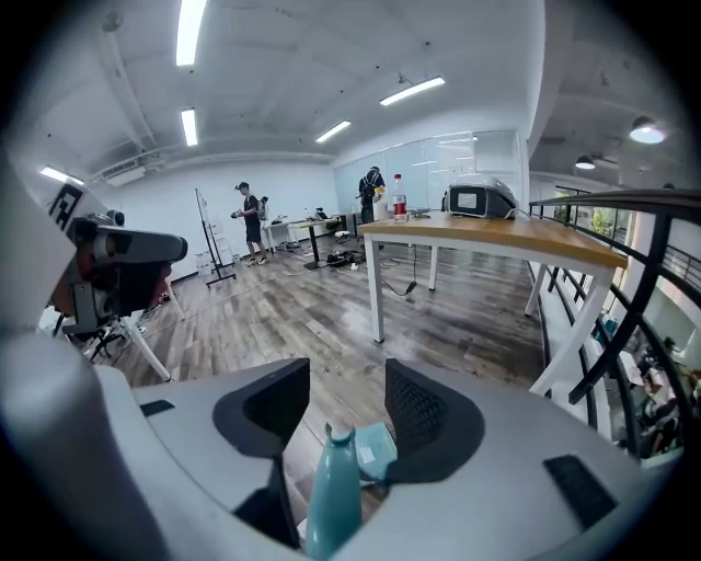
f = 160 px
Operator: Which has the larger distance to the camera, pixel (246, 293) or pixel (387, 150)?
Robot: pixel (387, 150)
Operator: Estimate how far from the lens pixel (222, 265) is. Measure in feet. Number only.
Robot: 13
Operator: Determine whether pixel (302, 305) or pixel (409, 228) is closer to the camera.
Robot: pixel (409, 228)
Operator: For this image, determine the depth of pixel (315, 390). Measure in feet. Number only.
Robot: 3
